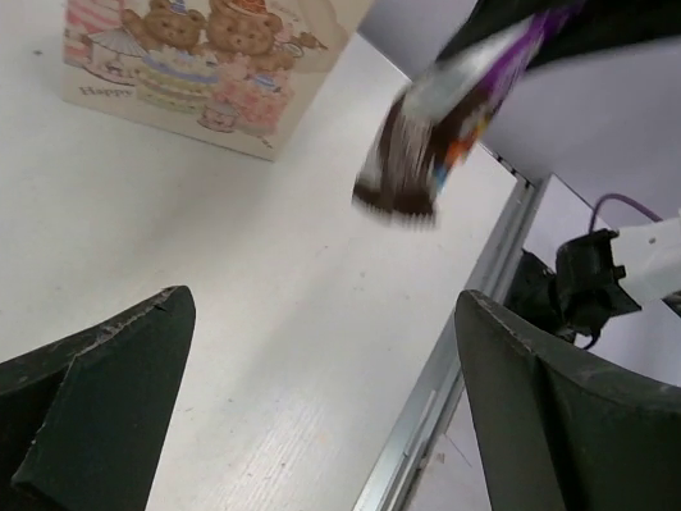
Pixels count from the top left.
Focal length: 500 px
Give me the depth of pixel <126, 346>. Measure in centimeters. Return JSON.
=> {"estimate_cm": 10.6}
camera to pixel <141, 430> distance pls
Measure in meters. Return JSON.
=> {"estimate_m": 0.115}
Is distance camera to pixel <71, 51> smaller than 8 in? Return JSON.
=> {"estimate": false}
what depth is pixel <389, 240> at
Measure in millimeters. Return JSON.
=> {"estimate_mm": 563}
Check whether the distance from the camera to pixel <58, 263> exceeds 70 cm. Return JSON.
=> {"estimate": false}
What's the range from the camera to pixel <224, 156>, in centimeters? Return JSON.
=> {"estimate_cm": 50.6}
